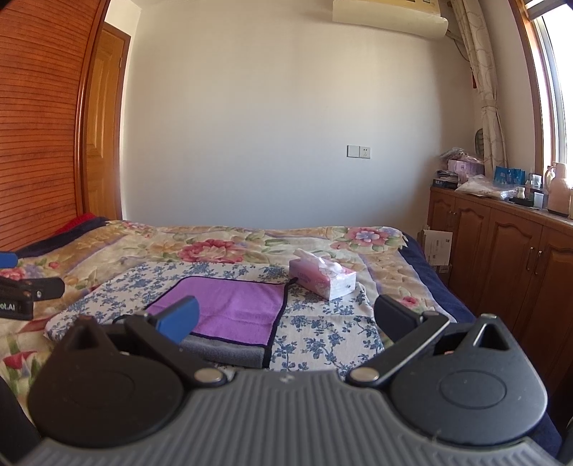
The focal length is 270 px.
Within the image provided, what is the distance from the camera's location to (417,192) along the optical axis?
6.009 feet

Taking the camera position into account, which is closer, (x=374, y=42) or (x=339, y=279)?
(x=339, y=279)

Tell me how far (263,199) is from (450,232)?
4.396ft

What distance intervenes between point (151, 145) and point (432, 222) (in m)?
2.302

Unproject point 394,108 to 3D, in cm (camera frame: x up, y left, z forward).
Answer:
(94.2, -78.0, 169.3)

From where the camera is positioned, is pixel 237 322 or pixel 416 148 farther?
pixel 416 148

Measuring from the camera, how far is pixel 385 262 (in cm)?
88.9

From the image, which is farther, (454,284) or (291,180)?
(291,180)

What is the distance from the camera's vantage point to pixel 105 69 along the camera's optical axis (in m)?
1.444

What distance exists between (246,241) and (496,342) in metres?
1.060

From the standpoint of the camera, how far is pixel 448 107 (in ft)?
5.343

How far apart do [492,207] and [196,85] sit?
2.153 metres

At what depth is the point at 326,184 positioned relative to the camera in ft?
6.180

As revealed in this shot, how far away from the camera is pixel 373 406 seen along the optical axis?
45mm

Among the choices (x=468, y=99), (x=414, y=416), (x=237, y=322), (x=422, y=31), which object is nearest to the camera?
(x=414, y=416)

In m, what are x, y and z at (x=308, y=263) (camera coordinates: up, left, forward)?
(-0.069, -0.048, 0.658)

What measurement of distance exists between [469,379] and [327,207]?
1.907 m

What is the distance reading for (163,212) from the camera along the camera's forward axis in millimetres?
2035

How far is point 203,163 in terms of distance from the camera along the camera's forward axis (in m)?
1.912

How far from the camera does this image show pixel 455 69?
1.523 metres

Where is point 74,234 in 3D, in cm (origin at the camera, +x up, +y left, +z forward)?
(0.6, 91.3, 85.9)

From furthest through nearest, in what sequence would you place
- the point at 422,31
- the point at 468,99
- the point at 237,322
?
the point at 468,99 > the point at 422,31 > the point at 237,322

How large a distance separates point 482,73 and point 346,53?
3.324ft
